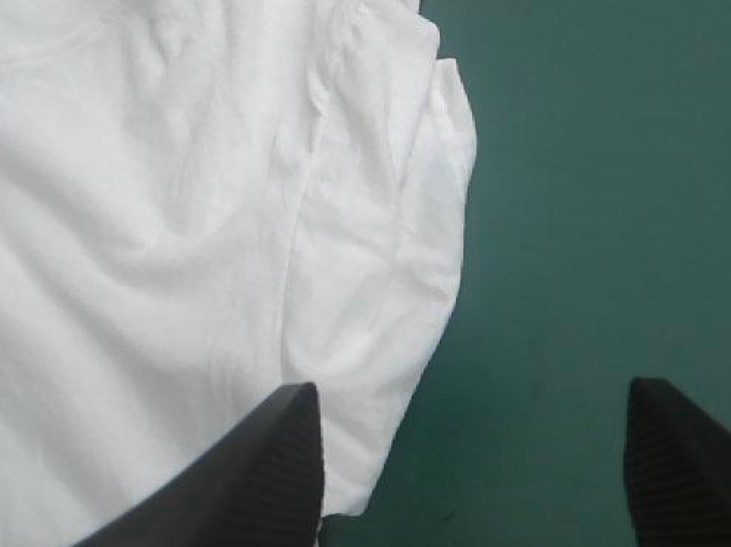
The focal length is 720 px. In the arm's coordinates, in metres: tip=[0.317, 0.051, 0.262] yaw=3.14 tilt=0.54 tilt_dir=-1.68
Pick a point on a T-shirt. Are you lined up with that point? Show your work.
T-shirt: pixel (233, 136)
Where the gripper would land: (430, 393)
Gap right in the image ≈ -0.084 m
Gap up in the image ≈ 0.104 m
Image right, in the arm's axes = (cos(yaw), sin(yaw)) = (cos(3.14), sin(3.14)) = (-1.000, 0.002)
Image up, in the arm's axes = (-sin(yaw), cos(yaw)) = (-0.002, -1.000)
Move = gap right * image right + gap up * image up = -0.084 * (-1.000, 0.002) + 0.104 * (-0.002, -1.000) = (0.084, -0.104) m
Target = tip + move = (0.317, 0.051) + (0.084, -0.104) = (0.401, -0.053) m
Length of the move = sqrt(0.084^2 + (-0.104)^2) = 0.134 m
Lined up (within 0.02 m)? 0.134 >= 0.02, so no
